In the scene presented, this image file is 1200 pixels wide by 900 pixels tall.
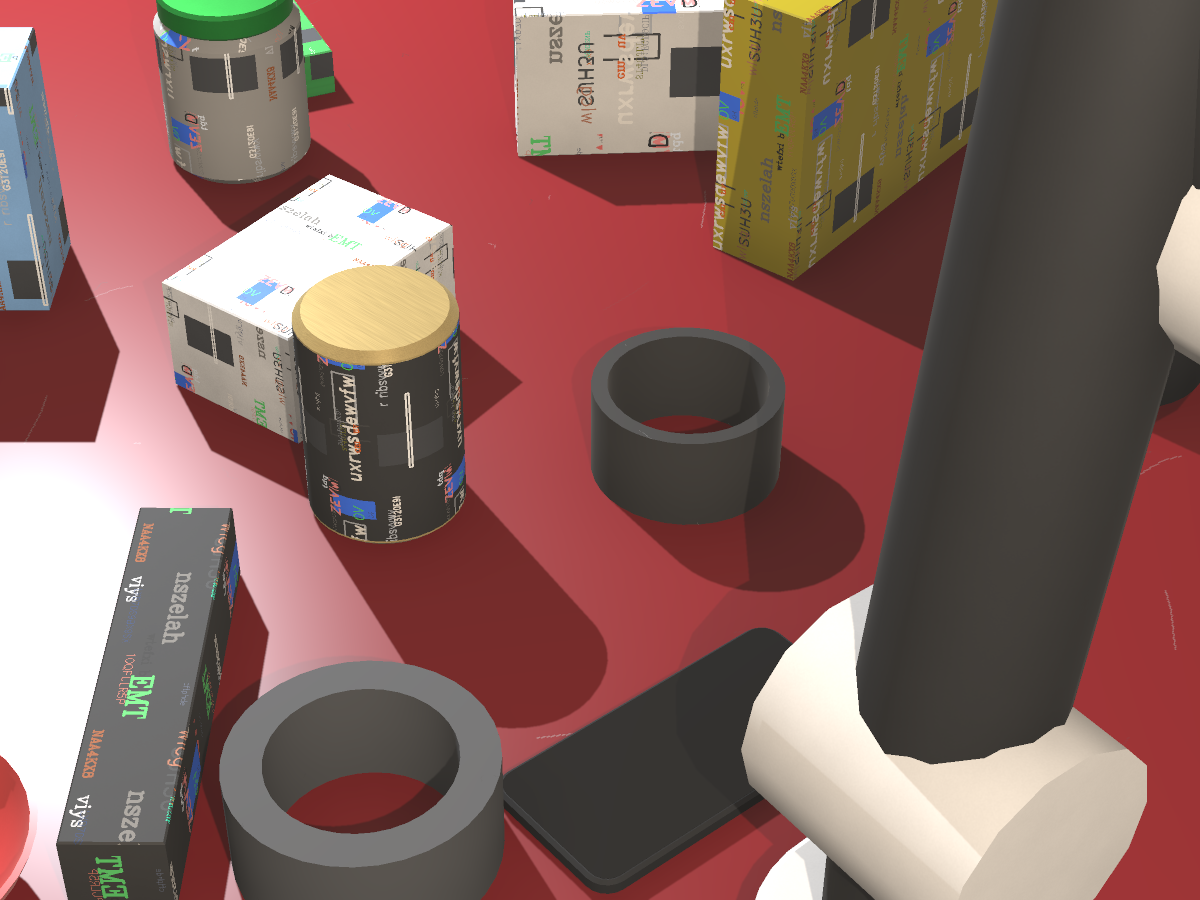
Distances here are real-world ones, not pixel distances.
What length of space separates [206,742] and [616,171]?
0.489m

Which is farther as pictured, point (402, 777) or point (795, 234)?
point (795, 234)

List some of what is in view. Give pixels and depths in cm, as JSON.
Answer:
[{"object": "box", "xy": [616, 76], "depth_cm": 126.5}]

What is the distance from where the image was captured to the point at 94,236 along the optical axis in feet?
4.021

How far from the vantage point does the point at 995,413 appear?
0.637 m

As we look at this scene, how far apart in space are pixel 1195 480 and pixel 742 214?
282 mm

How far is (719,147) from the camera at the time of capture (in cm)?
118.0

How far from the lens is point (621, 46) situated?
4.112 feet

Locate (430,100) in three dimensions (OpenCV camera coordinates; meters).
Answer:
(-0.102, -0.211, 1.344)

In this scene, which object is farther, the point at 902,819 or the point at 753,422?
the point at 753,422

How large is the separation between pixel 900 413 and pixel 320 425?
0.297 m

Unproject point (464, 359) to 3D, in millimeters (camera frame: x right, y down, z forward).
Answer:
(-69, -46, 1138)

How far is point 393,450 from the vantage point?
3.240 feet

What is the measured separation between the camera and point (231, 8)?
47.60 inches

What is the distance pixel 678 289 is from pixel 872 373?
0.122 meters

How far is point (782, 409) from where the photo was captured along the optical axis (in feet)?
3.403

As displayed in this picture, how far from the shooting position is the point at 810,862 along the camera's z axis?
2.732 feet

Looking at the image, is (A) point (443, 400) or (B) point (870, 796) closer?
(B) point (870, 796)
